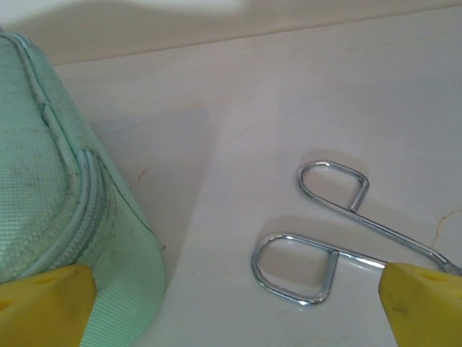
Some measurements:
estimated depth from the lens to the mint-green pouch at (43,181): 10.6 cm
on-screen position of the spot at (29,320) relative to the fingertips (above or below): Below
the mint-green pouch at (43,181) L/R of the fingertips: Left
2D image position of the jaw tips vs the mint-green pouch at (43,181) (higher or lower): Lower
